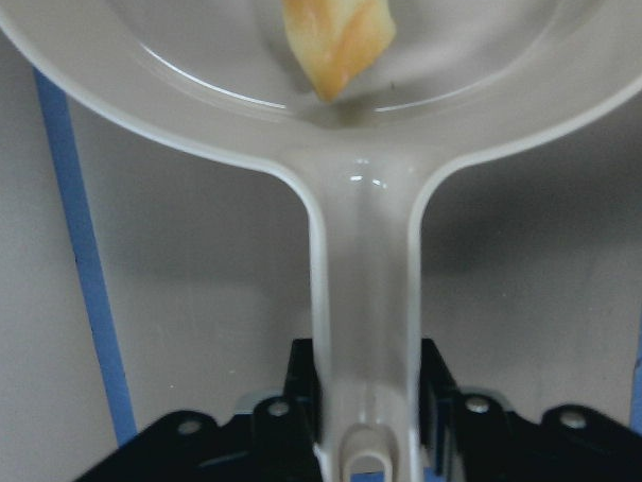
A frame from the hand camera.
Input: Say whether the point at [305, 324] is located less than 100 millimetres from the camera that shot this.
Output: No
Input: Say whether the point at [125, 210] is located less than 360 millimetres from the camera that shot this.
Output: Yes
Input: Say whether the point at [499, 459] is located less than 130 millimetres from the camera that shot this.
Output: Yes
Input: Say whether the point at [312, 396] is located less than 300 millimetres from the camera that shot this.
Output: Yes
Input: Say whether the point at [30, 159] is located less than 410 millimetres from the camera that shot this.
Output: Yes
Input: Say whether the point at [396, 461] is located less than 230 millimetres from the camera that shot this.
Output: Yes
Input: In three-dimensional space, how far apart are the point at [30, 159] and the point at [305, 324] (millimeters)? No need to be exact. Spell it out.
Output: One hundred twenty-seven millimetres
